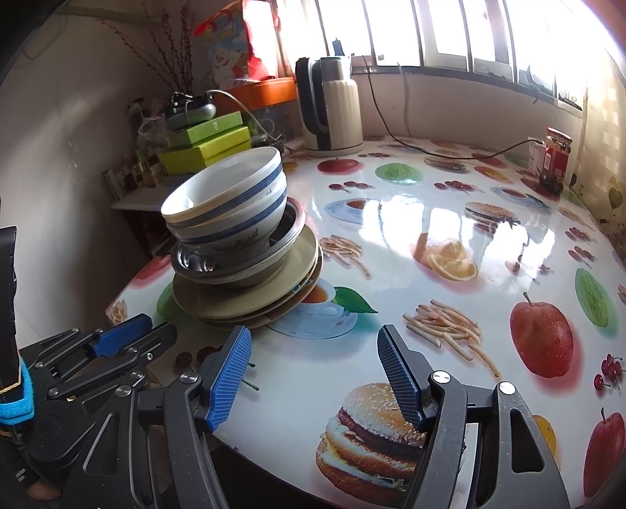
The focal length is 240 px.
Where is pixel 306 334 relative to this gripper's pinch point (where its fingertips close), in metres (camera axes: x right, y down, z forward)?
(-0.006, 0.018, 0.056)

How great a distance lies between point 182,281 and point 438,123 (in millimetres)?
710

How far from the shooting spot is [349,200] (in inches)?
13.07

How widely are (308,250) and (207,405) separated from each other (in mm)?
162

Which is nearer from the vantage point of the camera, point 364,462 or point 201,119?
point 364,462

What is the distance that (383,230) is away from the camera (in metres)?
0.27

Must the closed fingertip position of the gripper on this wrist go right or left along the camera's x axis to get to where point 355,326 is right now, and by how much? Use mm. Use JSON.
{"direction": "right", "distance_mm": 32}

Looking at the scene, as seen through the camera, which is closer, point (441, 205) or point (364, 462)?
point (364, 462)

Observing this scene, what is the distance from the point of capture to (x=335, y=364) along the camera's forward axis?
0.16 metres

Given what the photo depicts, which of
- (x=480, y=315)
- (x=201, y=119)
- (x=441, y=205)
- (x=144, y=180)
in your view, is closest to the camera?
(x=480, y=315)

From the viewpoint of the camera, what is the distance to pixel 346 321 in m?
0.19

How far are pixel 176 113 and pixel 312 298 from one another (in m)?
0.57

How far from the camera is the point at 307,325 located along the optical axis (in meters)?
0.19

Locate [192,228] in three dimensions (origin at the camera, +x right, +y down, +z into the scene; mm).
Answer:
(-84, -27, 152)

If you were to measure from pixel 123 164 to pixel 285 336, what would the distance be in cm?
105.7

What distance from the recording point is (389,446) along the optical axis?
0.11 metres

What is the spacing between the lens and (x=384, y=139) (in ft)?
1.90

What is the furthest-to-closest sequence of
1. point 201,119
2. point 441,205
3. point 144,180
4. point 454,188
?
point 144,180 → point 201,119 → point 454,188 → point 441,205

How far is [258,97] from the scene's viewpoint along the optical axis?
1.701 feet

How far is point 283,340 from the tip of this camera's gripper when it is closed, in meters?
0.06

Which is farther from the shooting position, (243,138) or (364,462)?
(243,138)

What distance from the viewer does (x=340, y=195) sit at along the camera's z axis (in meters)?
0.35

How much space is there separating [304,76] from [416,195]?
0.30 meters

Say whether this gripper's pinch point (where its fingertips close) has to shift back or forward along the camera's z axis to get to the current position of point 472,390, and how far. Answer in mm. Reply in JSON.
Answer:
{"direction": "back", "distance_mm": 62}

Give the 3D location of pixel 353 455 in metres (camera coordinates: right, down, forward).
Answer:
(0.025, 0.114, 0.111)

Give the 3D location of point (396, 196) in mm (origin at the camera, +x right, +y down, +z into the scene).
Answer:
(122, -101, 326)

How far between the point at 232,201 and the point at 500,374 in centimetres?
22.7
